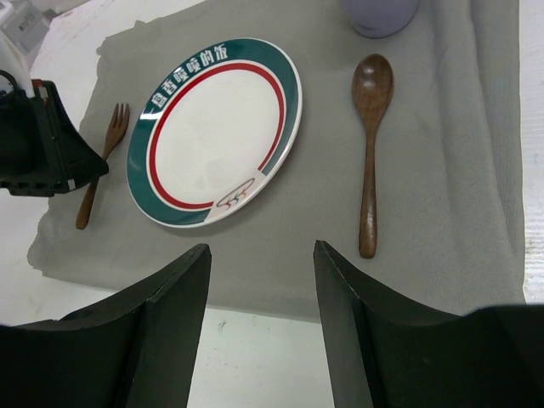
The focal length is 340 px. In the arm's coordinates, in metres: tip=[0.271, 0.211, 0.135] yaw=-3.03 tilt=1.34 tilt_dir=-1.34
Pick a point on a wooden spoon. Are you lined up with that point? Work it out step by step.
Wooden spoon: pixel (371, 153)
Spot straight below the gripper: (336, 290)
Gap right in the picture ≈ 0.040 m
Gap up in the picture ≈ 0.093 m
Picture right, in the arm's axes = (cos(yaw), sin(yaw)) = (cos(-3.03), sin(-3.03)) = (-0.994, -0.111)
Picture up, in the arm's axes = (-sin(yaw), cos(yaw)) = (0.111, -0.994)
Move = gap right * picture right + gap up * picture up = 0.040 * (-0.994, -0.111) + 0.093 * (0.111, -0.994) = (-0.029, -0.097) m
Target = tip + move = (0.271, 0.211) + (-0.029, -0.097) = (0.242, 0.114) m
Length of the move = sqrt((-0.029)^2 + (-0.097)^2) = 0.101 m
Lined up (within 0.02 m)? 0.101 >= 0.02, so no
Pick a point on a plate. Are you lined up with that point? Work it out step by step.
Plate: pixel (212, 127)
Spot straight below the gripper: (336, 290)
Gap right in the picture ≈ -0.107 m
Gap up in the picture ≈ 0.169 m
Picture right, in the arm's axes = (cos(yaw), sin(yaw)) = (cos(-3.03), sin(-3.03)) = (-0.994, -0.111)
Picture up, in the arm's axes = (-sin(yaw), cos(yaw)) = (0.111, -0.994)
Move = gap right * picture right + gap up * picture up = -0.107 * (-0.994, -0.111) + 0.169 * (0.111, -0.994) = (0.125, -0.156) m
Target = tip + move = (0.271, 0.211) + (0.125, -0.156) = (0.396, 0.055) m
Length of the move = sqrt(0.125^2 + (-0.156)^2) = 0.200 m
Lined up (within 0.02 m)? 0.200 >= 0.02, so no
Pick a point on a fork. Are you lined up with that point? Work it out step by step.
Fork: pixel (115, 133)
Spot straight below the gripper: (336, 290)
Gap right in the picture ≈ -0.250 m
Gap up in the picture ≈ 0.208 m
Picture right, in the arm's axes = (cos(yaw), sin(yaw)) = (cos(-3.03), sin(-3.03)) = (-0.994, -0.111)
Picture up, in the arm's axes = (-sin(yaw), cos(yaw)) = (0.111, -0.994)
Move = gap right * picture right + gap up * picture up = -0.250 * (-0.994, -0.111) + 0.208 * (0.111, -0.994) = (0.272, -0.179) m
Target = tip + move = (0.271, 0.211) + (0.272, -0.179) = (0.543, 0.032) m
Length of the move = sqrt(0.272^2 + (-0.179)^2) = 0.326 m
Lined up (within 0.02 m)? 0.326 >= 0.02, so no
